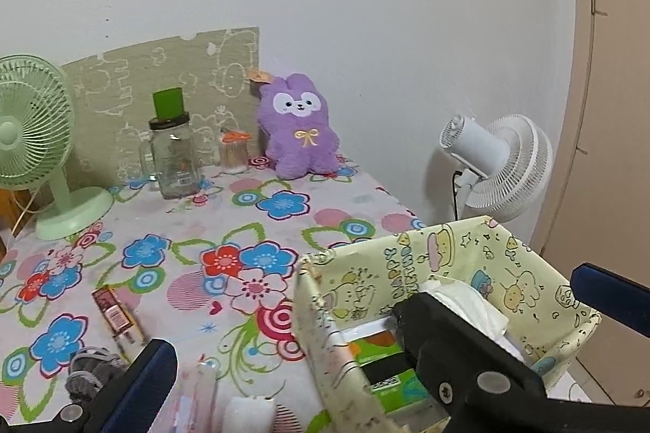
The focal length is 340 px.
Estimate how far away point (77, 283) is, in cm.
35.9
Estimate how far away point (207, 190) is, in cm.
56.0
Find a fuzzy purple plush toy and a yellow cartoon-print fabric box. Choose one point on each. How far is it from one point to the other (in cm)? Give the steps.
Fuzzy purple plush toy: pixel (293, 111), depth ≈ 56.6 cm
Yellow cartoon-print fabric box: pixel (350, 285), depth ≈ 26.1 cm
Gap across the image ≈ 28.1 cm
Depth gap = 56.6 - 26.1 = 30.5 cm
Distance = √(gap across the image² + depth gap²) = √(28.1² + 30.5²) = 41.5 cm
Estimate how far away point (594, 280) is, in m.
0.113
